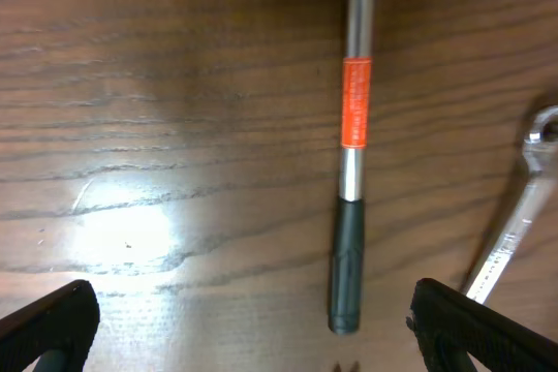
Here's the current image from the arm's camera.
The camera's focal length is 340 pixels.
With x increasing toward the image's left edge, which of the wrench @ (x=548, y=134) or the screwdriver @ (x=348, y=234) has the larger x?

the screwdriver

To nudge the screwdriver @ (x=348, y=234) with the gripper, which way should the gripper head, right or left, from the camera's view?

right

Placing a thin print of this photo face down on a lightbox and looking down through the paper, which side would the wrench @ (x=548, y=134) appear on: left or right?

left

